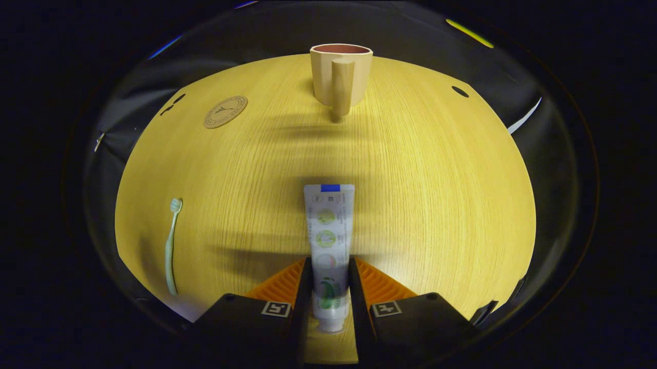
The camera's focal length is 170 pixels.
Straight-line distance, the surface at (429, 153) to the surface at (238, 279): 28.8 centimeters.
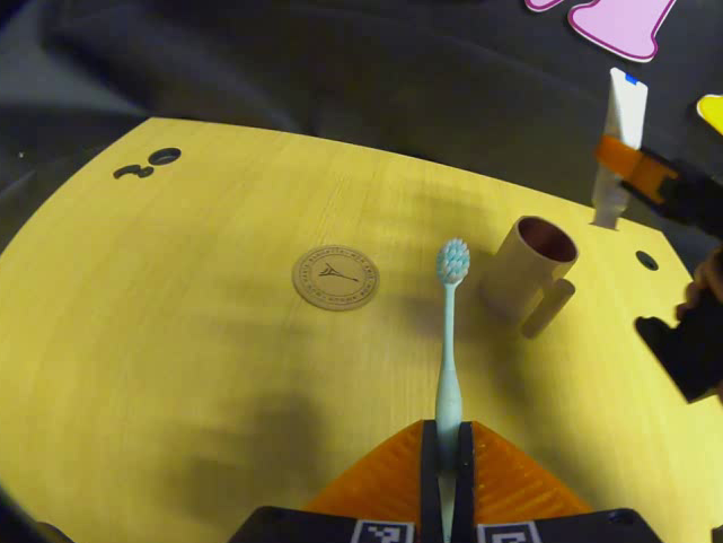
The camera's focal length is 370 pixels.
Straight-line distance, the surface at (516, 263) to the surface at (208, 87): 56.6 centimeters.
